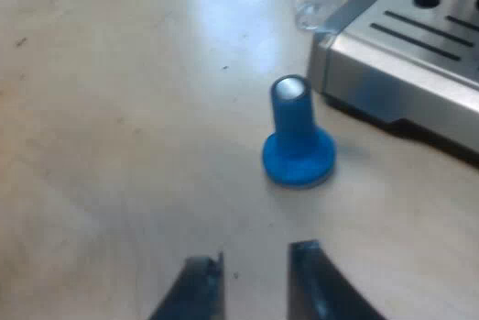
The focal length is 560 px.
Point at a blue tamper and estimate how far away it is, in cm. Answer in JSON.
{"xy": [298, 140], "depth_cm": 35.5}
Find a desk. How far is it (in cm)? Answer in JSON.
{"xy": [81, 117], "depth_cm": 45.7}
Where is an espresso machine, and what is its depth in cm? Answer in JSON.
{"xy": [421, 63], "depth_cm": 35.0}
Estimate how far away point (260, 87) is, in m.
0.44
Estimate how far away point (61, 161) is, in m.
0.43
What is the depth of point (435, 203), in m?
0.35
